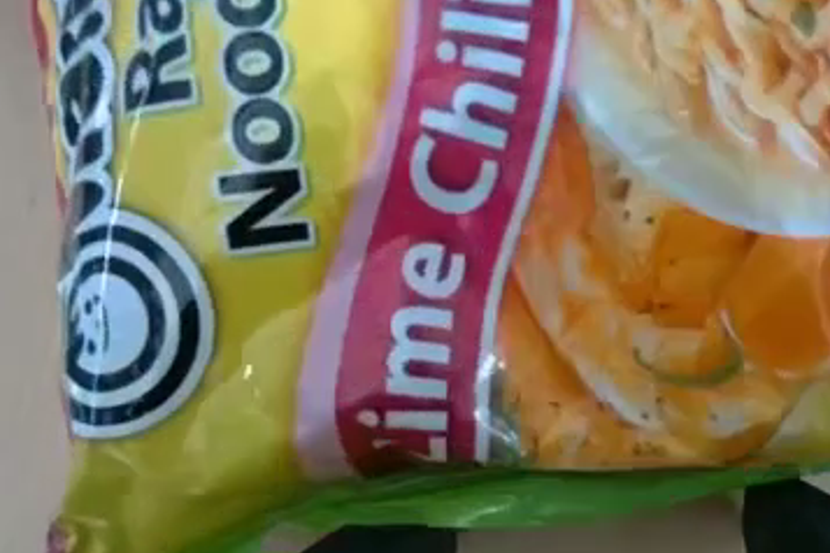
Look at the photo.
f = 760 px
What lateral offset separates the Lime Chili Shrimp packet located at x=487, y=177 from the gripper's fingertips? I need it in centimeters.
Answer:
1.4 left
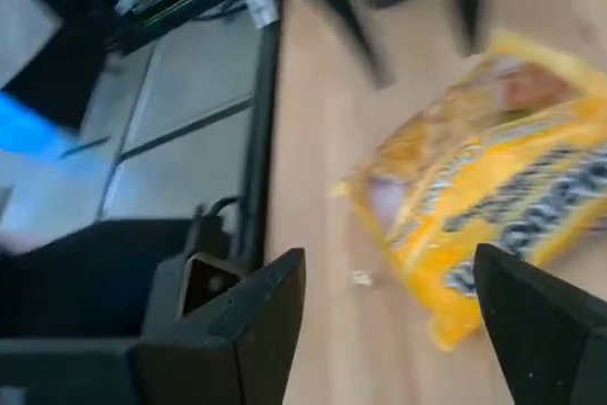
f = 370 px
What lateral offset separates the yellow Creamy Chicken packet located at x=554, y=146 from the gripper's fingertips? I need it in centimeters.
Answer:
8.3 right
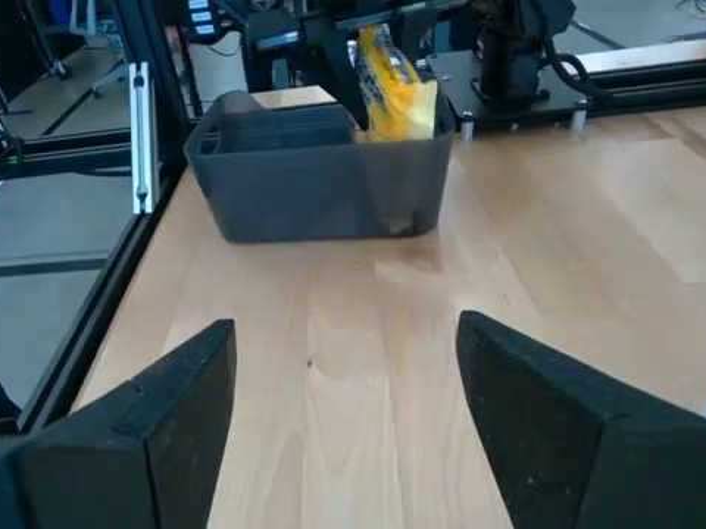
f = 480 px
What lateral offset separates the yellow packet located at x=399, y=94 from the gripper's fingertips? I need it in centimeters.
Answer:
6.2 right
